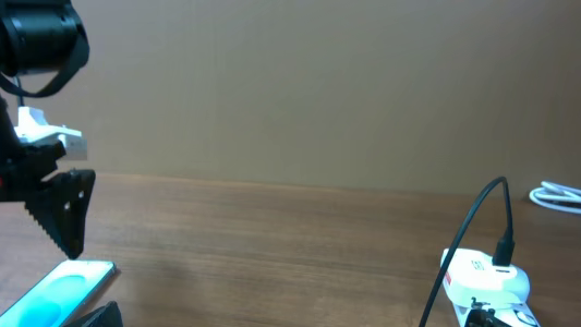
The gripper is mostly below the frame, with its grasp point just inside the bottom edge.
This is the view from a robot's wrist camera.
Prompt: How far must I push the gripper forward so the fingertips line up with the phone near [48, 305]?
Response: 7.8 inches

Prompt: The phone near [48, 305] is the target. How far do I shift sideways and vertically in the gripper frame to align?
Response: 9.6 inches to the left, 6.8 inches down

